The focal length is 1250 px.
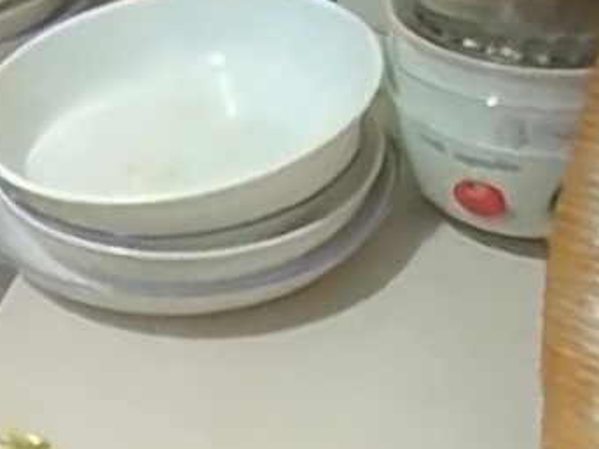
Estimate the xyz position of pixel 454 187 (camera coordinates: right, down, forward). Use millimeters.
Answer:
(76, -18, 609)

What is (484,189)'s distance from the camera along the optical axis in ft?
1.966

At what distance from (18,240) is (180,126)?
113 millimetres

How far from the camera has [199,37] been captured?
0.683m

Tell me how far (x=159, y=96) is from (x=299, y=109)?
3.38 inches

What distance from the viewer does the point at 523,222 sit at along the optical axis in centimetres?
60.7

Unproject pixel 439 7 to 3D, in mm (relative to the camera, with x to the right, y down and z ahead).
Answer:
(65, -101, 575)

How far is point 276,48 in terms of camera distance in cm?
66.0

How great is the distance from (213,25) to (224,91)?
38 mm

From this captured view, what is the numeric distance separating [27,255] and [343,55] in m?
0.189

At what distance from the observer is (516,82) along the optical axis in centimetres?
55.5

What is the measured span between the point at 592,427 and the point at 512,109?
16.4 cm

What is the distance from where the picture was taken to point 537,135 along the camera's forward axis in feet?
1.847

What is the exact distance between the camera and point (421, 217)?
655 mm

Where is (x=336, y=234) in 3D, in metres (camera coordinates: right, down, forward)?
(0.018, 0.005, 0.604)

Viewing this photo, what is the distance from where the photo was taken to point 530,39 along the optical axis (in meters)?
0.564

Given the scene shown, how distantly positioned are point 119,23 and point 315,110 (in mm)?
135

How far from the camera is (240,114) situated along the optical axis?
0.671m
